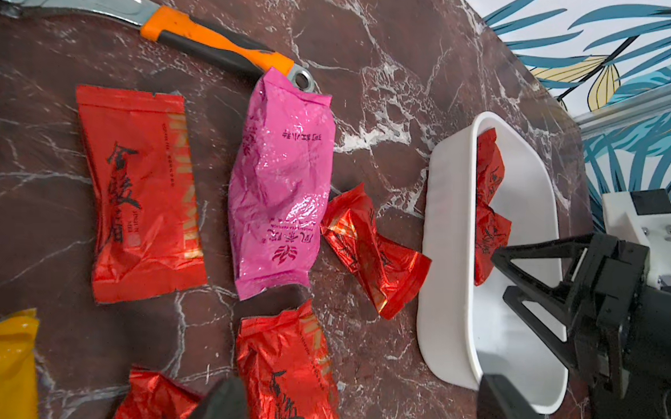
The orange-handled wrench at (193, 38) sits 0.244 m from the camera.
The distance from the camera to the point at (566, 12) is 0.562 m.
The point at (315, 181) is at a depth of 0.241 m.
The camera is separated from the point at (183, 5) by 0.258 m.
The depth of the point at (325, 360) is 0.255 m.
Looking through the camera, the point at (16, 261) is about 0.189 m away.
